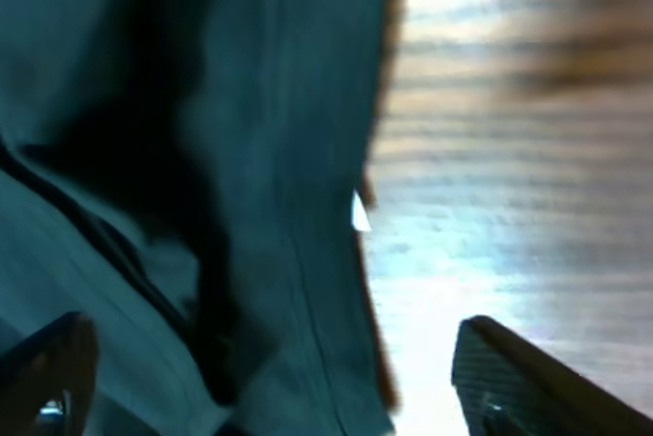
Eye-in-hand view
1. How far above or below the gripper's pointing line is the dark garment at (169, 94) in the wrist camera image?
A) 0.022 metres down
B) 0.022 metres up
B
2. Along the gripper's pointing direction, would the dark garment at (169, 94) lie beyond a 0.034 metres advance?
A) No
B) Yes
B
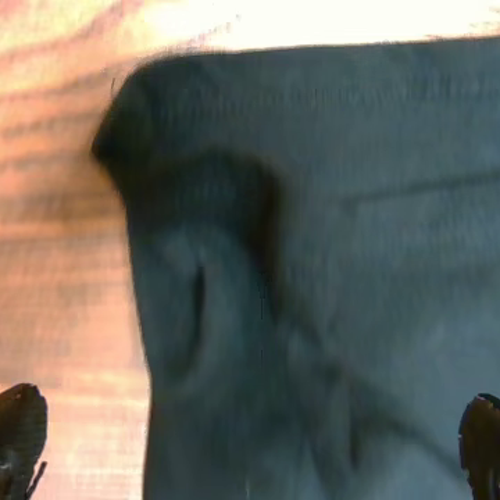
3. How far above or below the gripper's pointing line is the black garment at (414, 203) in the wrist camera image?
0.018 metres up.
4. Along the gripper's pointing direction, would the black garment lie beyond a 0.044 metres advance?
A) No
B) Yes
B
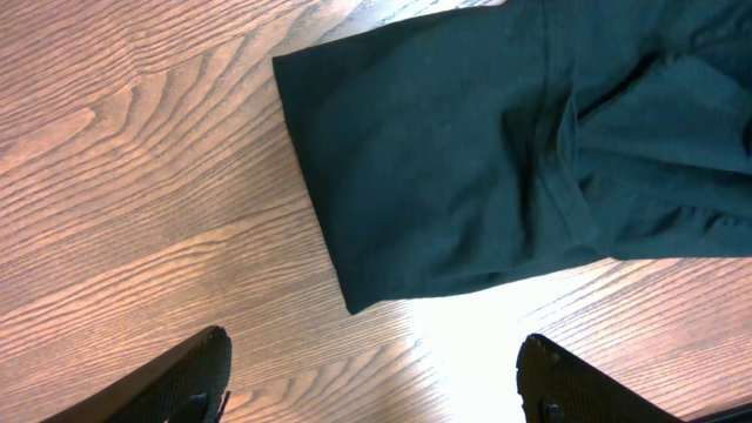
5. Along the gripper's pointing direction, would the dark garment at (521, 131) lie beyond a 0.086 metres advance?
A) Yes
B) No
A
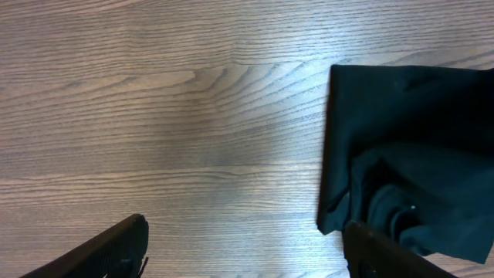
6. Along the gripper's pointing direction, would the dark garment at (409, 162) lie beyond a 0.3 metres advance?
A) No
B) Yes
A
